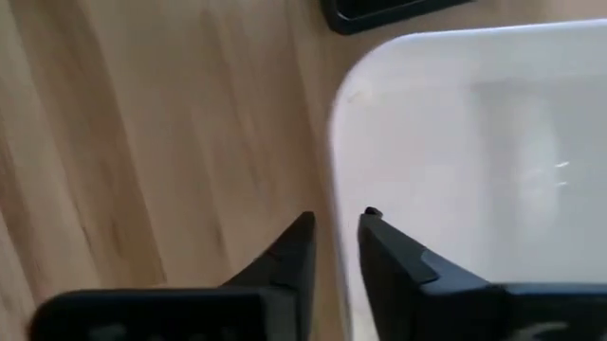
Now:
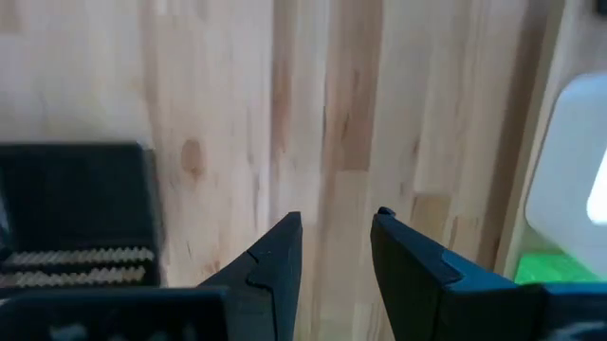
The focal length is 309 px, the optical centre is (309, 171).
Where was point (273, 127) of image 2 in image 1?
[20, 258]
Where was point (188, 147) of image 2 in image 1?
out of view
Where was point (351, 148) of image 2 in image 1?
[132, 256]
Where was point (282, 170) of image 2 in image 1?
hidden
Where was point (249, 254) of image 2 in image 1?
on the gripper
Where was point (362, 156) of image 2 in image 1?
[151, 263]
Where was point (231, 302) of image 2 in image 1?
on the gripper
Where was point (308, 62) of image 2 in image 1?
[36, 169]
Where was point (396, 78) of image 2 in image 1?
[158, 157]
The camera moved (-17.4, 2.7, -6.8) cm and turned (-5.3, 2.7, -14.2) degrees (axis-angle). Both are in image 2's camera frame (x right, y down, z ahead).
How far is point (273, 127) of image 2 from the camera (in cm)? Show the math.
Same point in image 1: (20, 258)
Lens distortion: small
Corrected for the turn = (20, 258) rotated by (5.3, -2.7, 14.2) degrees = (-15, 154)
Disparity in x = -15 - 273 = -288 px
Pixels from centre = -15 - 309 = -324 px
Depth = (focal length * move right - pixels from centre * move ahead) / disparity = (309 * (-17.4) - (-324) * (-6.8)) / (-288) = (-5376.6 - 2203.2) / (-288) = -7579.8 / (-288) = 26.3 cm
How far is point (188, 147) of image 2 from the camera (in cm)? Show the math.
Same point in image 1: out of view, so can't triangulate
Depth by eye ≈ 25.8 cm
